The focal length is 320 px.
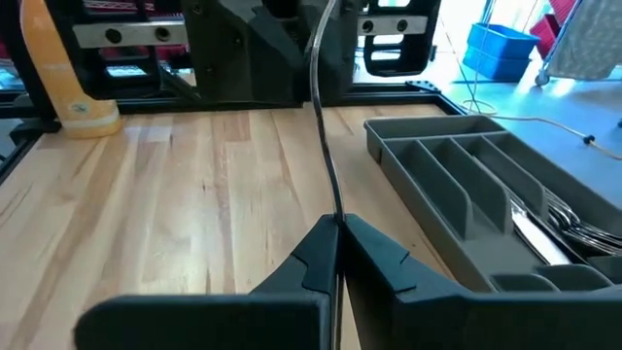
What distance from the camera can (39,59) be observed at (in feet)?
1.318

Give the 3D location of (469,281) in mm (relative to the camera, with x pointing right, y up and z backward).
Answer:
(155, -103, -305)

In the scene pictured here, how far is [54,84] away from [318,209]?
0.394m

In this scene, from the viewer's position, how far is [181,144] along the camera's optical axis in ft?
1.608

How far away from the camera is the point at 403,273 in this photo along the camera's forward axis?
6.4 cm

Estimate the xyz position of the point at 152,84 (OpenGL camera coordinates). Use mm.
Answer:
(-81, 47, -160)

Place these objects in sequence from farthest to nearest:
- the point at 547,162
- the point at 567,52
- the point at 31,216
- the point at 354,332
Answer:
the point at 567,52 > the point at 547,162 > the point at 31,216 > the point at 354,332

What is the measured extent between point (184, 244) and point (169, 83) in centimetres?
33.6

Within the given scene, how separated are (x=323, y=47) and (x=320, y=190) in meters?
0.332

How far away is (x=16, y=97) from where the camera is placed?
1.694 ft

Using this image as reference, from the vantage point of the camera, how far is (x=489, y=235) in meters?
0.385

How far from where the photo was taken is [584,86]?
3276mm

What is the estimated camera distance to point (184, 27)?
138 mm

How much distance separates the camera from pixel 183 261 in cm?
32.3

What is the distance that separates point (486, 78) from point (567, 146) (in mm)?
1272

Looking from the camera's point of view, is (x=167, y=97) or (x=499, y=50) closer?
(x=167, y=97)

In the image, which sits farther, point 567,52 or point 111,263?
point 567,52

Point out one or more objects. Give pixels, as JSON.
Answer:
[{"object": "compartmented tray", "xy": [467, 186]}]
